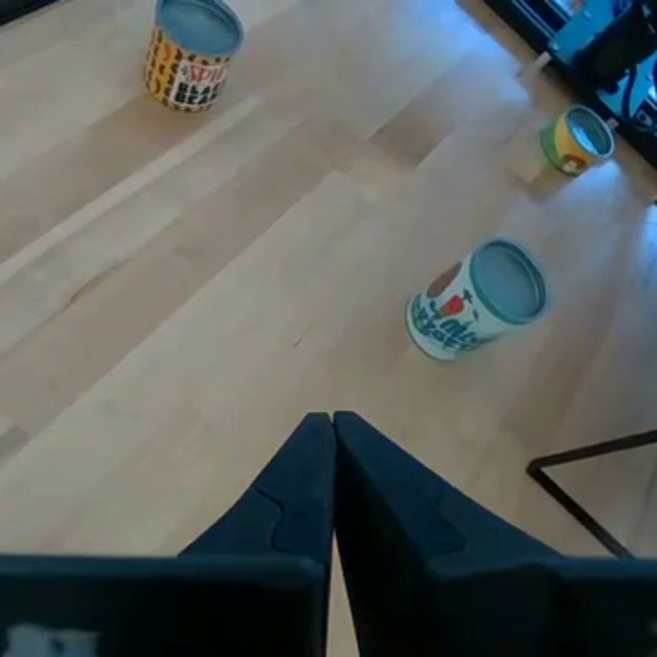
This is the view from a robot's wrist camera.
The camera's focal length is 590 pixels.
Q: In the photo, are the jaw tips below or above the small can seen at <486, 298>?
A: below
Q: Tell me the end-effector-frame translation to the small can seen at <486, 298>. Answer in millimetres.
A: 135 millimetres to the right / 58 millimetres down / 288 millimetres forward
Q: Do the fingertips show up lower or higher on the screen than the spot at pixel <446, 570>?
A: higher
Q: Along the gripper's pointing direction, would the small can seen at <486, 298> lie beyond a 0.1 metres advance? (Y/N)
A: Y
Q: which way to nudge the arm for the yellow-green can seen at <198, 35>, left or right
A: left
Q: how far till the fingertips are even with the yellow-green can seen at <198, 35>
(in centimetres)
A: 36.9 centimetres
